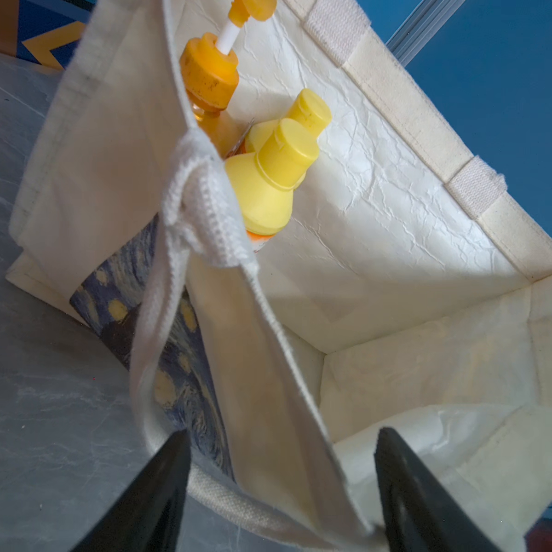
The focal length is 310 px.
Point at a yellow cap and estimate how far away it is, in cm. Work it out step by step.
Pixel: (290, 150)
Opposite edges: (267, 180), (305, 129)
Size in the image = √((305 − 267)² + (180 − 129)²) = 64 px
True size ≈ 3.5 cm
Depth = focal length × true size ÷ size in the image = 310 × 3.5 ÷ 64 = 17.0 cm
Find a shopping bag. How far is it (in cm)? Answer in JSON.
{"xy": [400, 315], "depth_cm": 34.8}
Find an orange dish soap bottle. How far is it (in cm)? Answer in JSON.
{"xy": [207, 62], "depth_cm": 18.0}
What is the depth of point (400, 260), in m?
0.296
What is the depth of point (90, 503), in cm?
22.8
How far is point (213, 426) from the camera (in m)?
0.156
